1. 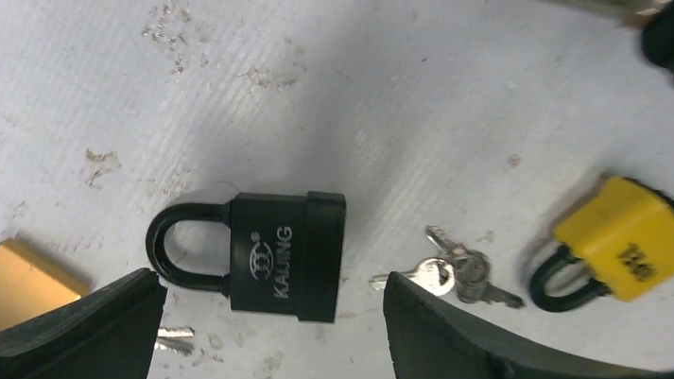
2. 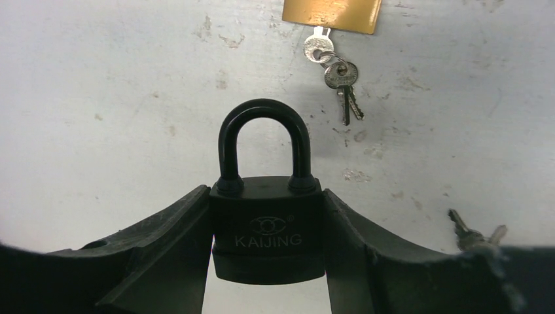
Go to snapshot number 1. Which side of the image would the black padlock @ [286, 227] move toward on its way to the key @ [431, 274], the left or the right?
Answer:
right
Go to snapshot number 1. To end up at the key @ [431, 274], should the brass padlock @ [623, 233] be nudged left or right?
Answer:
left
